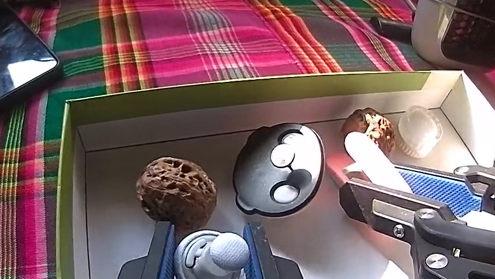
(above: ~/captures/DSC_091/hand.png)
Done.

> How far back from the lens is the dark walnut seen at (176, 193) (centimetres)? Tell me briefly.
The camera is 11.8 cm from the dark walnut seen at (176, 193).
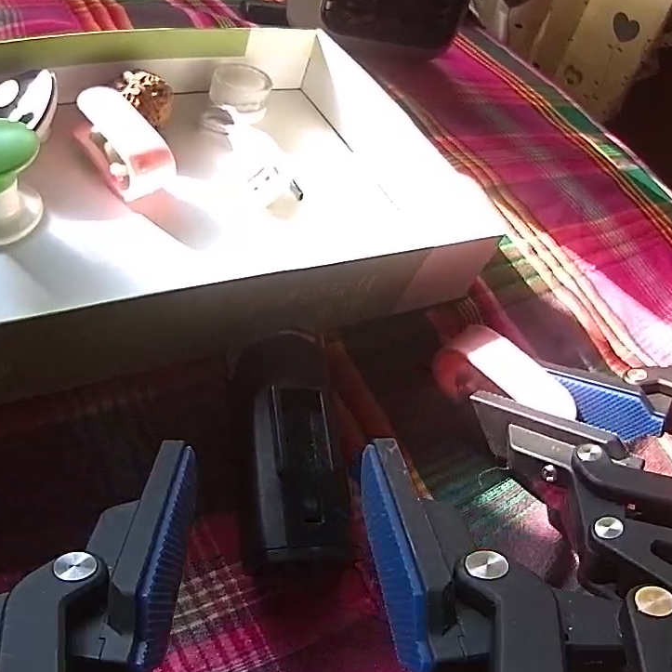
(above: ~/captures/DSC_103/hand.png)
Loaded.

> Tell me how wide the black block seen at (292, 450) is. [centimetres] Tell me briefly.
I'd estimate 2.1 cm.
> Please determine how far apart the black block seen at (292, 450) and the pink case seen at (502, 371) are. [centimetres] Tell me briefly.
The distance is about 7.5 cm.
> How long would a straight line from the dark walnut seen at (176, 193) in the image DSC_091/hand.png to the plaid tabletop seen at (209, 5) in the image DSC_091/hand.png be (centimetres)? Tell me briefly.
About 19.7 cm.
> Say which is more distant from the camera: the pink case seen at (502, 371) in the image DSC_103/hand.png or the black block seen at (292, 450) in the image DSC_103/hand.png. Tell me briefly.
The more distant is the pink case.
